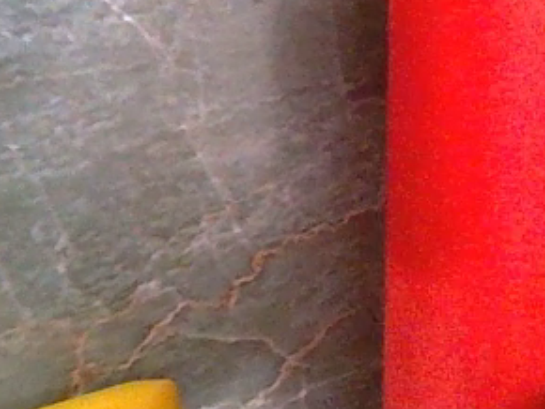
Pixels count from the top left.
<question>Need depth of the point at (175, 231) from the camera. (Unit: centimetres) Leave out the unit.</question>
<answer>9</answer>
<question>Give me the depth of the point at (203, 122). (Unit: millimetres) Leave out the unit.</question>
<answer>91</answer>
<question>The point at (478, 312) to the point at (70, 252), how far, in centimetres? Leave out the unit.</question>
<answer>5</answer>
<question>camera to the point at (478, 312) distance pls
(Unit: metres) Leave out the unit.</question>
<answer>0.10</answer>
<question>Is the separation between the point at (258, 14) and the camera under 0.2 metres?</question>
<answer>yep</answer>
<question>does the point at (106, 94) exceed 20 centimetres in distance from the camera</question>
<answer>nope</answer>
